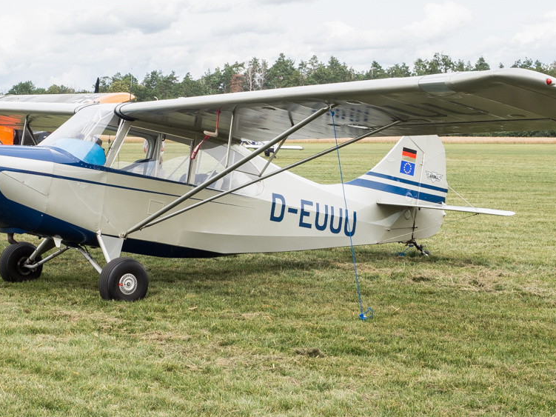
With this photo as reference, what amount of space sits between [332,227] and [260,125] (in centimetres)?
213

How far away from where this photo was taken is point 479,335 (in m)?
5.53

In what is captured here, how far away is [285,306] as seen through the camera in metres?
6.53

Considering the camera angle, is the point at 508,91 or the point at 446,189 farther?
the point at 446,189

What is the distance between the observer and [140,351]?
15.8 feet

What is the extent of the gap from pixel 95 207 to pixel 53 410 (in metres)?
3.37

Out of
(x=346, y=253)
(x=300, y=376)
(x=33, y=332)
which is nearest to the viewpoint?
(x=300, y=376)

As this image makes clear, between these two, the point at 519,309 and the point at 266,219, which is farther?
the point at 266,219

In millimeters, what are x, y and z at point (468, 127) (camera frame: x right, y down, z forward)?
(2057, -882, 6890)

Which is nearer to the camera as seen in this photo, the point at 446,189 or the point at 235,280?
the point at 235,280

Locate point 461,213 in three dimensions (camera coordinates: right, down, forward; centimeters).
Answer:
(428, 12, 1485)

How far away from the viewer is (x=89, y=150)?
6686 mm

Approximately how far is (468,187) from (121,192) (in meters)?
16.3

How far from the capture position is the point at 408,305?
6.63m

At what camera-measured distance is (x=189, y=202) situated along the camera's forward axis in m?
7.46

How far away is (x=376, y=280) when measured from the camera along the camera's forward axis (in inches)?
314

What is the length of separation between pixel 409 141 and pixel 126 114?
4.64 metres

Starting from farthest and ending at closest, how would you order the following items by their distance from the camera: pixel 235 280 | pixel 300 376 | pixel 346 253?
pixel 346 253, pixel 235 280, pixel 300 376

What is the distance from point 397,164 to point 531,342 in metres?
4.60

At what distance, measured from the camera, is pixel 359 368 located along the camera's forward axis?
4580mm

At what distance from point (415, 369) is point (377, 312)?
1747 millimetres

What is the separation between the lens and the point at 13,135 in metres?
12.0

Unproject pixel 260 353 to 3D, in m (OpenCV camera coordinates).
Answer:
(-0.14, 1.12, 4.90)
